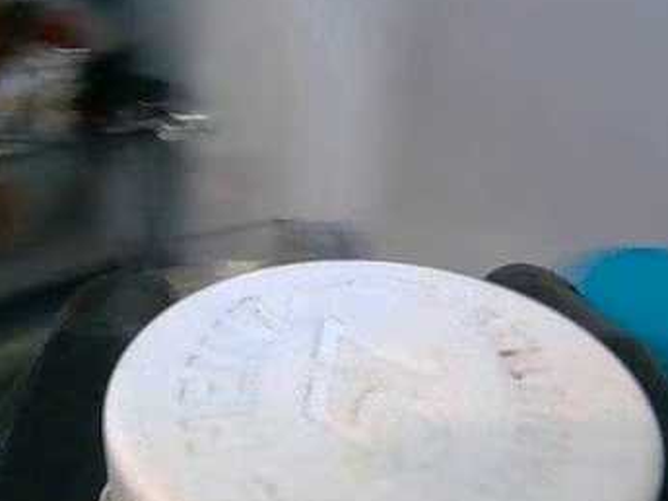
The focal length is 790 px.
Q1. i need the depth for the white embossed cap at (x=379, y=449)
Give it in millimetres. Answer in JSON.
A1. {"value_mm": 56}

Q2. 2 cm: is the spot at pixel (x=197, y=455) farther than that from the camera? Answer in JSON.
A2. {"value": true}

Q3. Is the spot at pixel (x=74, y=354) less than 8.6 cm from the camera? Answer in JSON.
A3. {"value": true}

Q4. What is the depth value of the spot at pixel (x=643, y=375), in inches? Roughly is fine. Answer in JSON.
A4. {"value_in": 3}

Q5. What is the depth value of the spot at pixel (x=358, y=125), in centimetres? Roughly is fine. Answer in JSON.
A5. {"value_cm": 38}

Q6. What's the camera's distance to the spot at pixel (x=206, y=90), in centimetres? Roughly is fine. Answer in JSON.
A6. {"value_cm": 50}

